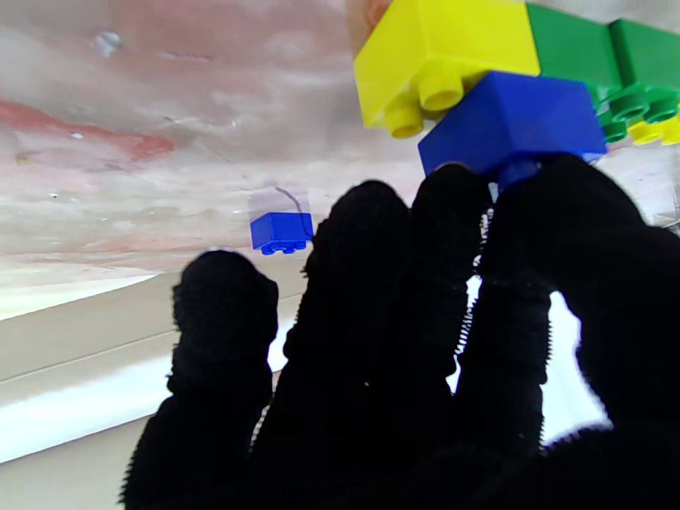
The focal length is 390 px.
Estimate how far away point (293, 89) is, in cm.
11.6
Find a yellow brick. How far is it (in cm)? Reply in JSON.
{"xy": [440, 40], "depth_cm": 7.9}
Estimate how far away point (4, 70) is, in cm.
8.9
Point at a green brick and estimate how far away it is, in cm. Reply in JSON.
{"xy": [650, 48], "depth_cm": 10.9}
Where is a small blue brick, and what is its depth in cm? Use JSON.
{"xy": [523, 119], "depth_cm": 8.8}
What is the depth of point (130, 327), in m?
0.42
